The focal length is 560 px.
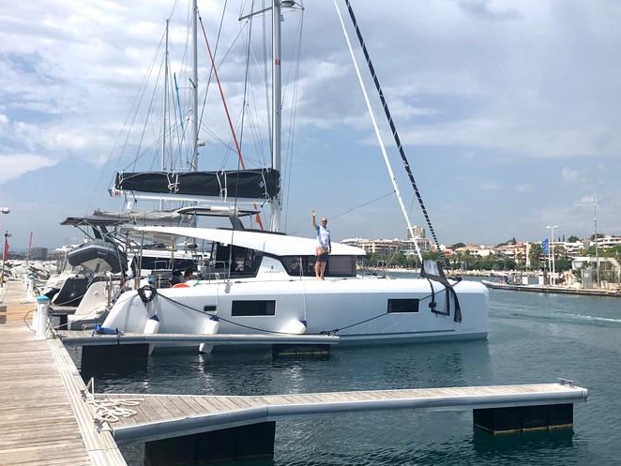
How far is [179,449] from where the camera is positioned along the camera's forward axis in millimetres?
7918

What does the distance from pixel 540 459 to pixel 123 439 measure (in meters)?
6.32

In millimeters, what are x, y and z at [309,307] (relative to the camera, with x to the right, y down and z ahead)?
(-41, 2097, 15898)

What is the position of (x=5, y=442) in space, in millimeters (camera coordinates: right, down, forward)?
(-3068, 2102, 5667)

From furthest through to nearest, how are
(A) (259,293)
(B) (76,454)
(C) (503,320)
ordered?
(C) (503,320) → (A) (259,293) → (B) (76,454)

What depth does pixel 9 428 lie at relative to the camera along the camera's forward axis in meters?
6.11

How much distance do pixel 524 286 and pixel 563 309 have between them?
3290 centimetres

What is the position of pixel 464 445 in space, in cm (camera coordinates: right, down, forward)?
(256, 353, 936)

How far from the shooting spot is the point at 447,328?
18.0 m

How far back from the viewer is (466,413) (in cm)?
1097

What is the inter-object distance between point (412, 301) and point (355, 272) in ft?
6.63

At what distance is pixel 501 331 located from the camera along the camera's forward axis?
2364 cm

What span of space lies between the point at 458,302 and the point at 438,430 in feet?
29.0

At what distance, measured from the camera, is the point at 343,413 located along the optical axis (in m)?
8.40

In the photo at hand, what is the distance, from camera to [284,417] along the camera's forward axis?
8.03m

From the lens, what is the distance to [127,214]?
60.1 ft

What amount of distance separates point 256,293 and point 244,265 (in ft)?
5.20

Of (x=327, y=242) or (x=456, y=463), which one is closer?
(x=456, y=463)

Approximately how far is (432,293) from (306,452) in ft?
32.2

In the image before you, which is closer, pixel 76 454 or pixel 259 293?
pixel 76 454

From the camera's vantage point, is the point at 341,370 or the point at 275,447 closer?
the point at 275,447

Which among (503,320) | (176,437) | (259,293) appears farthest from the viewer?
(503,320)

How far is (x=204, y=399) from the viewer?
8.26 m
